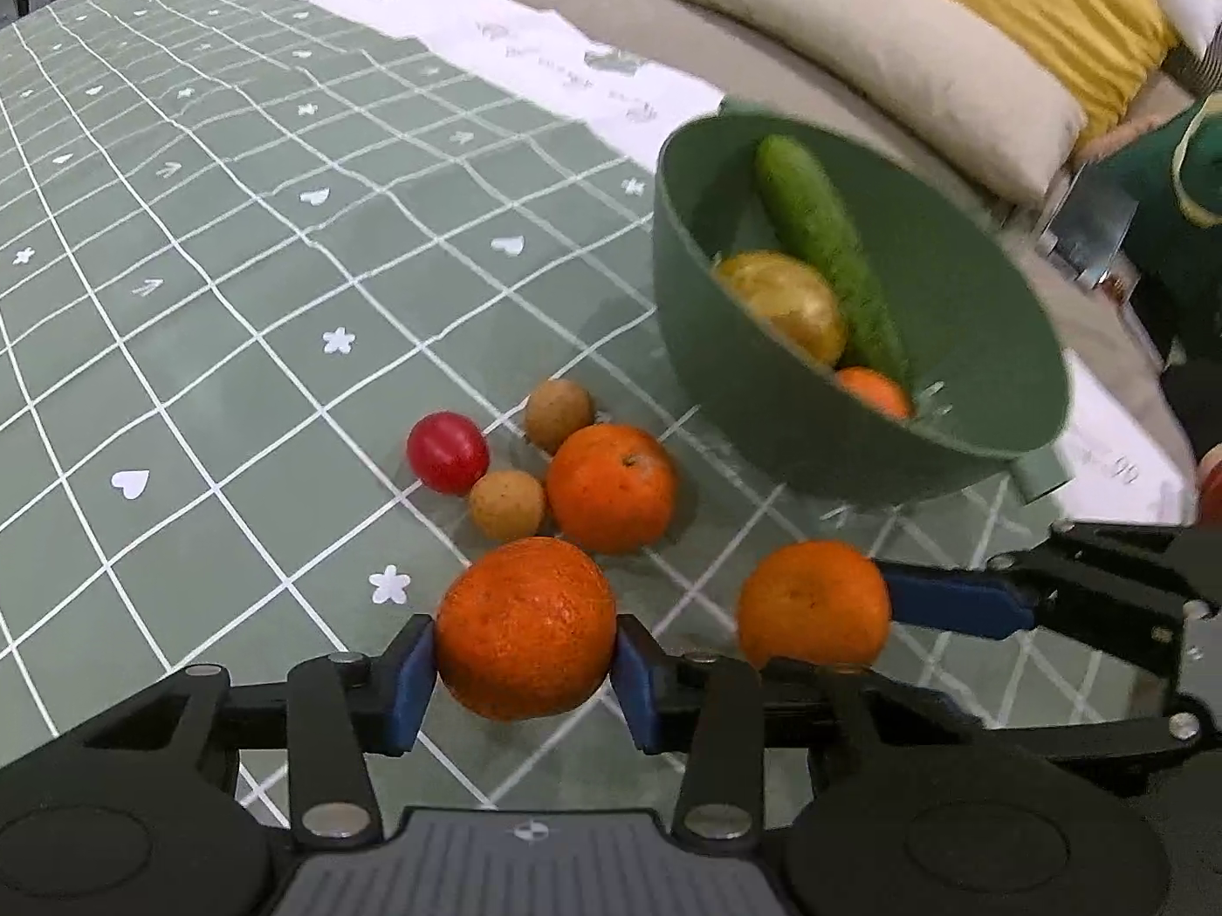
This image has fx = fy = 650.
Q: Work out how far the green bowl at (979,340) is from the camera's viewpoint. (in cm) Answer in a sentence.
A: The distance between the lens and the green bowl at (979,340) is 25.6 cm.
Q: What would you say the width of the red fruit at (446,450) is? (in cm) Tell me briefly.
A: The width of the red fruit at (446,450) is 2.8 cm.
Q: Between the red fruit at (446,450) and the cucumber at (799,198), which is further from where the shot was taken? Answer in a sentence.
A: In this photo, of the cucumber at (799,198) and the red fruit at (446,450), the more distant one is the cucumber.
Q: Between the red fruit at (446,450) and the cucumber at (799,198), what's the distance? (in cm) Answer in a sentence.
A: The cucumber at (799,198) lies at a distance from the red fruit at (446,450) of about 18.6 cm.
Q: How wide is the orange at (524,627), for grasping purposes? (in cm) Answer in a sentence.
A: The width across the orange at (524,627) works out to 3.9 cm.
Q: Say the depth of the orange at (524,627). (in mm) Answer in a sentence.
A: The distance between the lens and the orange at (524,627) is 131 mm.
